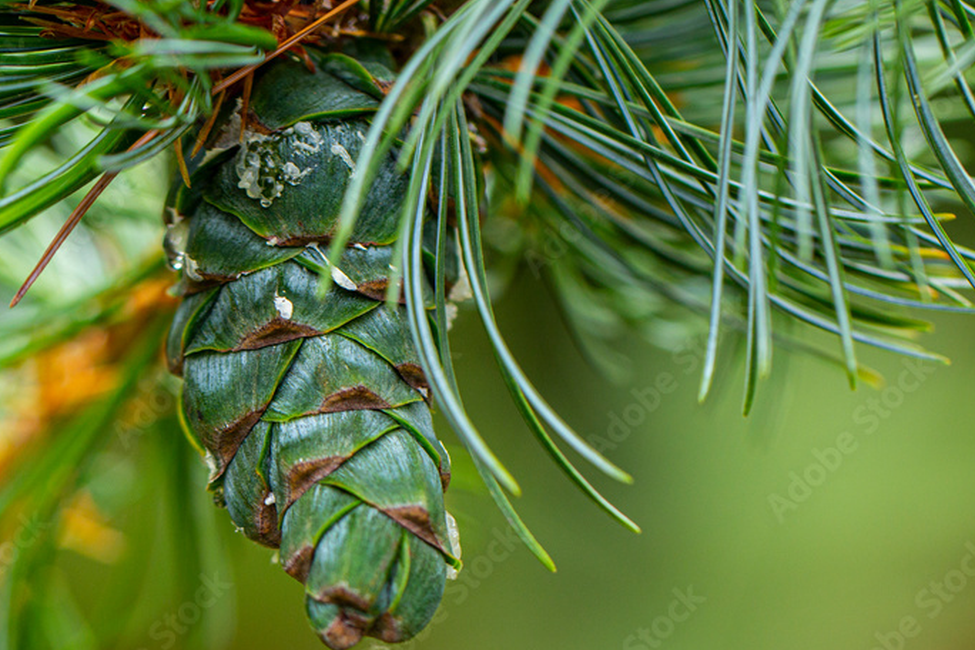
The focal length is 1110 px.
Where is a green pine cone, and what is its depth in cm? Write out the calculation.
Pixel: (308, 358)
Edges: (257, 80), (359, 636)
Size in the image = √((359 - 257)² + (636 - 80)²) = 565 px
Physical size ≈ 6.5 cm
Depth = focal length · physical size / size in the image = 1110 · 6.5 / 565 = 12.8 cm
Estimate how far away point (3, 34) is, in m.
0.130
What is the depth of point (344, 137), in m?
0.132
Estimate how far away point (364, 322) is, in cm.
12.9
